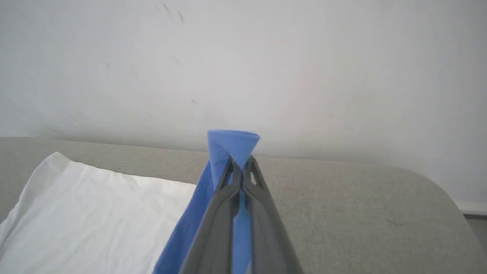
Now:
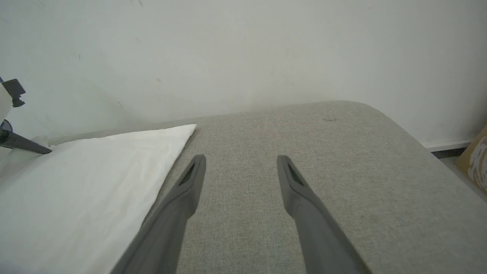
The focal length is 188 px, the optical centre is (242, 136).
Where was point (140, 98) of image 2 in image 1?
[170, 114]
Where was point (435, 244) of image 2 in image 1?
out of view
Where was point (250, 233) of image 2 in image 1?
out of view
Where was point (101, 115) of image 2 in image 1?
[128, 122]
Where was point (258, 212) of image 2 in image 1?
out of view
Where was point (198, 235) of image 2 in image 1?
out of view
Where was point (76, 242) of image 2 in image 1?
out of view
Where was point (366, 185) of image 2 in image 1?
out of view
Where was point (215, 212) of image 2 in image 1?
out of view
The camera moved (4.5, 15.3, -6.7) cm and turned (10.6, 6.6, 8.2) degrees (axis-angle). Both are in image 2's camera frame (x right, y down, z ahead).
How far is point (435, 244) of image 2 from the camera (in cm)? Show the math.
Match in image 1: out of view, so can't triangulate
Estimated depth ≈ 14.3 cm
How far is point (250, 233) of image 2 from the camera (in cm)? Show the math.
Match in image 1: out of view, so can't triangulate
Estimated depth ≈ 17.0 cm
